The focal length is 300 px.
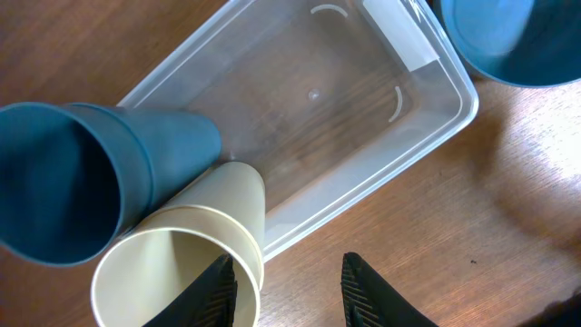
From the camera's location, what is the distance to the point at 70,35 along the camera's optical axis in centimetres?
34.2

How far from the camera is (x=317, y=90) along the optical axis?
1.073ft

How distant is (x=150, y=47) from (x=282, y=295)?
13.47 inches

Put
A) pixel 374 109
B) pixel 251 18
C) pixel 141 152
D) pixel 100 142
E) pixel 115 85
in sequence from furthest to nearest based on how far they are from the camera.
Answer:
pixel 115 85 > pixel 374 109 > pixel 251 18 > pixel 141 152 > pixel 100 142

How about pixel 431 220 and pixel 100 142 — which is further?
pixel 431 220

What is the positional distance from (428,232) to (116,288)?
0.317 metres

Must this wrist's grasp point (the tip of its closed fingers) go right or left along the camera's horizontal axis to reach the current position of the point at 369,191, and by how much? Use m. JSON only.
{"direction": "right", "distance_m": 0.066}

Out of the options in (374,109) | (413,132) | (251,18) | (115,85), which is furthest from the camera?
(115,85)

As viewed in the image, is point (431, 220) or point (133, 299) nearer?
point (133, 299)

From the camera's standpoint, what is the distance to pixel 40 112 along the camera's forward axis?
0.158 meters

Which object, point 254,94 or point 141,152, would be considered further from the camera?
point 254,94

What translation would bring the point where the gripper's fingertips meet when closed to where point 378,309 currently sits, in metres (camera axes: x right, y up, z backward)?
(0.019, 0.004, 0.035)

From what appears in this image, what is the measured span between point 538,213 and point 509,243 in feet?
0.149

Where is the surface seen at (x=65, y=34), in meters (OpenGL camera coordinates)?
(-0.265, 0.152, -0.343)

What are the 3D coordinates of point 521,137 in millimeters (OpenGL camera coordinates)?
(249, 29, -315)

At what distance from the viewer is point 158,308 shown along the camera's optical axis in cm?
20.0

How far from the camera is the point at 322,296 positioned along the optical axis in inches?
14.79

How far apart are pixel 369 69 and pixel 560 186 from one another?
247 millimetres

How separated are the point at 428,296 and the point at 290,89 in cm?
30.2

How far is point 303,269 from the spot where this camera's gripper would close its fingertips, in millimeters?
294

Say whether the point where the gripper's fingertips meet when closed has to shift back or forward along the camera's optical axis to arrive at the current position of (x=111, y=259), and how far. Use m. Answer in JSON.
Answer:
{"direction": "forward", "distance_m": 0.064}

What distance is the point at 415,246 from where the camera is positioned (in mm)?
351

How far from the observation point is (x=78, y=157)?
8.37 inches

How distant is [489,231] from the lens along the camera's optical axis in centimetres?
33.8

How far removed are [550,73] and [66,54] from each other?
0.506 m

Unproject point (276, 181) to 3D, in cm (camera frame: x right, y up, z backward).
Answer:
(-1.8, -2.0, -35.1)

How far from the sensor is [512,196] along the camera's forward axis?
328mm
